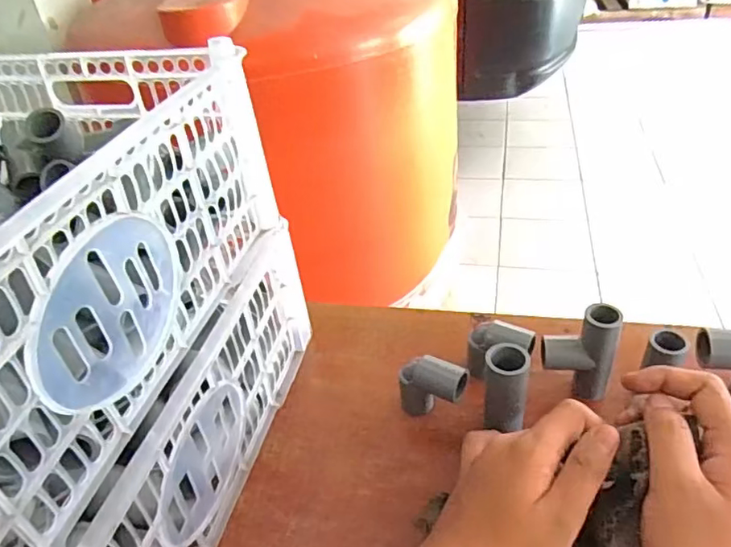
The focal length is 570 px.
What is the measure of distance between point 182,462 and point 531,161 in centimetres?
221.7

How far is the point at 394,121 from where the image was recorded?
3.230 ft

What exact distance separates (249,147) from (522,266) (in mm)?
1489

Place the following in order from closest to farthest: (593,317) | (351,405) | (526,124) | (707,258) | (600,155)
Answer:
1. (593,317)
2. (351,405)
3. (707,258)
4. (600,155)
5. (526,124)

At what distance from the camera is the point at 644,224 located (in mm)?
1932

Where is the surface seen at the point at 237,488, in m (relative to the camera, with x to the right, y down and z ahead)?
(-0.101, 0.170, 0.448)

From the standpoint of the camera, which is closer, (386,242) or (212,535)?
(212,535)

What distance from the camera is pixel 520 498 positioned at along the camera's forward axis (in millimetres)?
336

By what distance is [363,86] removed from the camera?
907mm

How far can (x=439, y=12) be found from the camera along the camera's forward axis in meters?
1.003

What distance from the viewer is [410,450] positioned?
1.536ft

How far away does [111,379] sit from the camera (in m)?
0.307

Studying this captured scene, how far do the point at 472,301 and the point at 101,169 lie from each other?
1.447 metres

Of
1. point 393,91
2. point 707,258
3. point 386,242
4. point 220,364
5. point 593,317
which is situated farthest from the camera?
point 707,258

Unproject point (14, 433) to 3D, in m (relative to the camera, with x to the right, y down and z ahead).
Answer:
(-0.151, 0.068, 0.243)

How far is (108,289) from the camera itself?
29.5cm

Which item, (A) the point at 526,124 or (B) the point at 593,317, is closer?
(B) the point at 593,317

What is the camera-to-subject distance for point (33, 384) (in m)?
0.254

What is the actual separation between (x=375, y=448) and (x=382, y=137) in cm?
63.6

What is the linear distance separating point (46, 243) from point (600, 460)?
325 millimetres

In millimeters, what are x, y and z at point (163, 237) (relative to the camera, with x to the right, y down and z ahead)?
(-123, -22, 346)

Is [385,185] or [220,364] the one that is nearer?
[220,364]

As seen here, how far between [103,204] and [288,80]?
0.589m
